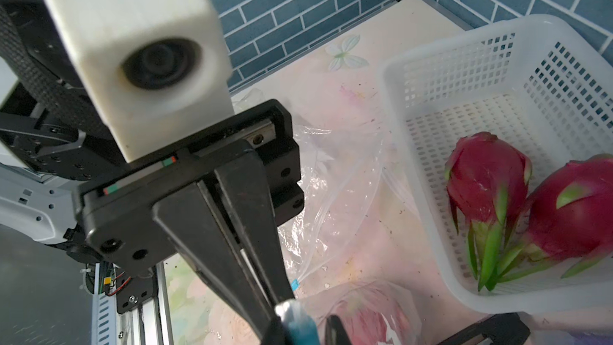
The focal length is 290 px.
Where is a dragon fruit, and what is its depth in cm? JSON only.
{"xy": [489, 171], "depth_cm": 33.8}
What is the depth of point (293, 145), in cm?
13.4
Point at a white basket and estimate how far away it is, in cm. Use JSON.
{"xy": [517, 79], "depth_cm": 46.8}
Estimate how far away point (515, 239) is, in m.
0.347
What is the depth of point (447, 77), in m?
0.464
